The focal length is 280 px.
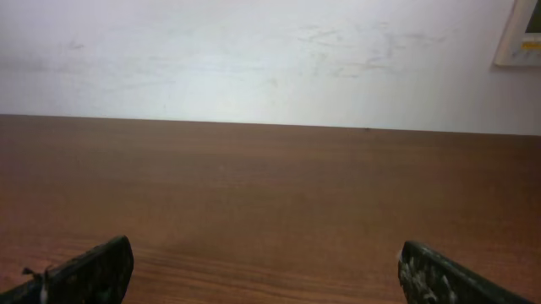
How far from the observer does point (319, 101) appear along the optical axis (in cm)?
59.8

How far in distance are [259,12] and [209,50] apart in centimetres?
13.0

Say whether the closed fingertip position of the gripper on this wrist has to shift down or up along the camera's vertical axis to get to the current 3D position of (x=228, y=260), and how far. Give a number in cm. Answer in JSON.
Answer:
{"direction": "down", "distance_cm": 8.6}

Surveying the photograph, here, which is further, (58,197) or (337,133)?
(337,133)

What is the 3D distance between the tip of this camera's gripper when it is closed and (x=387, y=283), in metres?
0.238

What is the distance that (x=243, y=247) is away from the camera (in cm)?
31.8

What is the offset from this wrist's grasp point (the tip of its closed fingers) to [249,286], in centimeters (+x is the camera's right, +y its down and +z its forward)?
(-1.8, 10.1, 18.0)

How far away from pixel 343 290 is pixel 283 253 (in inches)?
2.88

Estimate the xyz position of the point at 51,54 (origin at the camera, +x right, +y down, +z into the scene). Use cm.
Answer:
(-50.8, -22.7, 63.6)

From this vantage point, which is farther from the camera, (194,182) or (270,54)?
(270,54)

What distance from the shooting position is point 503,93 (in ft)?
1.760

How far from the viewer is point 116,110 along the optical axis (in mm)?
678

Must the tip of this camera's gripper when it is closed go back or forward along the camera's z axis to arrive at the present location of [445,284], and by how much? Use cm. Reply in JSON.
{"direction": "back", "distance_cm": 2.4}

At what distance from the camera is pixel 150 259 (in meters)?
0.305

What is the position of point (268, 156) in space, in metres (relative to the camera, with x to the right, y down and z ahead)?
(0.001, 0.010, 0.503)

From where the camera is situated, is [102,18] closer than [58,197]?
No

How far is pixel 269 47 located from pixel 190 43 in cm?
16.8

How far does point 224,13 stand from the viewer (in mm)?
543

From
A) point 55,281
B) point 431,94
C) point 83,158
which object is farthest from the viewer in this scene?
point 431,94

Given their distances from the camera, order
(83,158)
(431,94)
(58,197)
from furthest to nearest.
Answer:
(431,94), (83,158), (58,197)

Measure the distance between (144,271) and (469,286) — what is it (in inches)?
12.03

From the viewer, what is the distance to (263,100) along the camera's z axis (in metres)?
0.613

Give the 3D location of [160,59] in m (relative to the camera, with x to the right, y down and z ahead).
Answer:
(-0.238, -0.203, 0.604)

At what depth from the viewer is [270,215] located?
0.365m

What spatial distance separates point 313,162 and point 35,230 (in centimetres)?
40.8

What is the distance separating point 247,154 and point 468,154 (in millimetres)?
408

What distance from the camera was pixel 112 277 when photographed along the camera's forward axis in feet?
0.270
